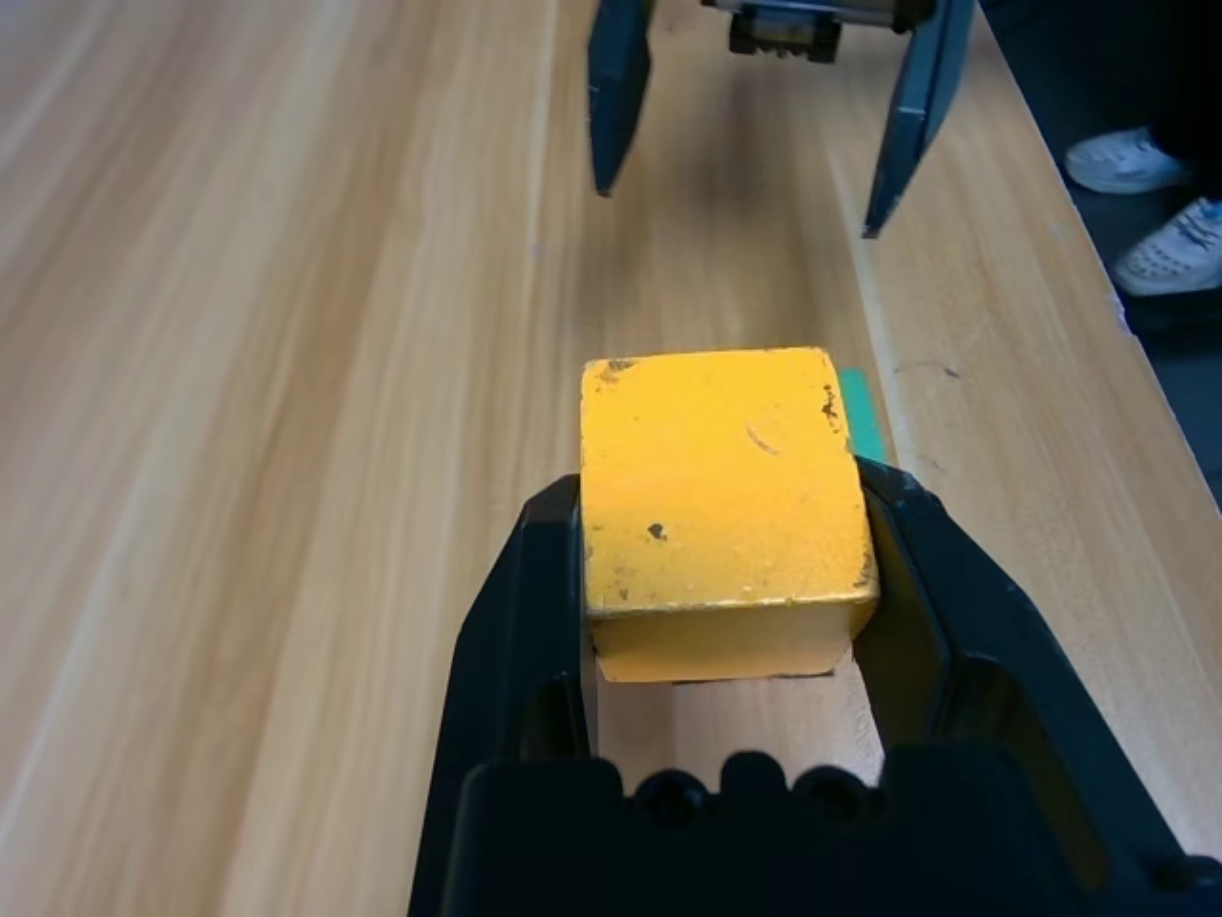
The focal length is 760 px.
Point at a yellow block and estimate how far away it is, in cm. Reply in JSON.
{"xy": [720, 509], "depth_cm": 10.7}
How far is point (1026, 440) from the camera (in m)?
0.256
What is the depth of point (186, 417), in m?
0.327
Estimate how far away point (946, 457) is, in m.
0.258
